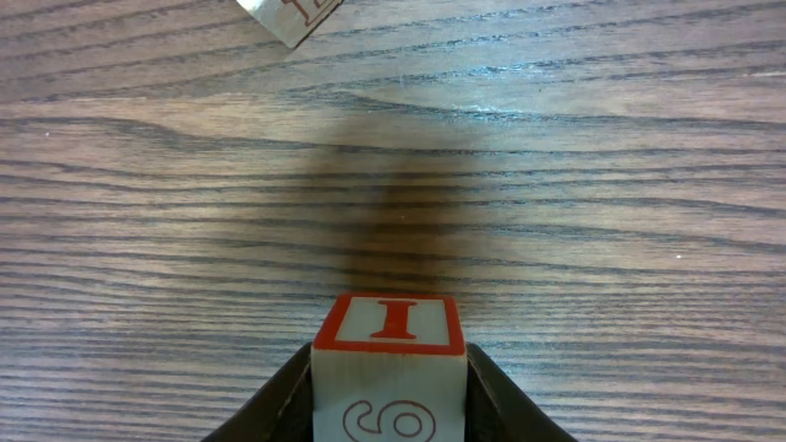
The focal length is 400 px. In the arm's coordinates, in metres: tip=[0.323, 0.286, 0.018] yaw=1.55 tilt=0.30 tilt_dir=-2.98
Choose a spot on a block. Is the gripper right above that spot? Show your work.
Block: pixel (388, 350)
Where the gripper would land: (388, 365)
Offset right in the picture ≈ 0.001 m
Offset up in the picture ≈ 0.011 m
Picture right, in the arm's axes = (cos(yaw), sin(yaw)) = (cos(1.55), sin(1.55)) = (0.021, 1.000)
Picture up, in the arm's axes = (-sin(yaw), cos(yaw)) = (-1.000, 0.021)
Move = offset right × picture right + offset up × picture up = 0.001 × (0.021, 1.000) + 0.011 × (-1.000, 0.021) = (-0.011, 0.001) m
New position = tip + move = (0.323, 0.286) + (-0.011, 0.001) = (0.312, 0.287) m
Distance to move = √((-0.011)² + 0.001²) = 0.011 m
Lined up (within 0.02 m)? 0.011 < 0.02, so yes
